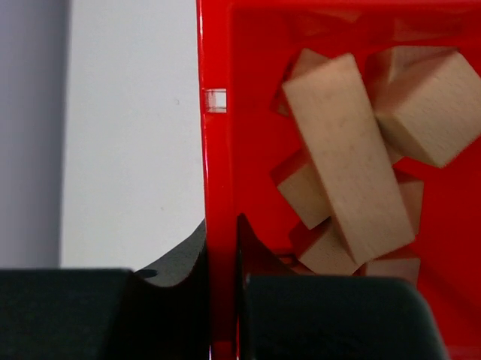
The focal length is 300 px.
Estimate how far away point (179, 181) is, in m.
0.315
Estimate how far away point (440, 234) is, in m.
0.175
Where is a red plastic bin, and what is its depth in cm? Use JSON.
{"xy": [244, 145], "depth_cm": 17.3}
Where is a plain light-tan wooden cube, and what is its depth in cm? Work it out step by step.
Position in the image: (329, 104)
Edges: (316, 68), (388, 252)
Apparent size = √((388 − 316)² + (252 − 68)²) = 198 px
Actual size ≈ 9.7 cm
Distance from the camera = focal length × actual size / apparent size = 300 × 9.7 / 198 = 14.7 cm
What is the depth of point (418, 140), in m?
0.130
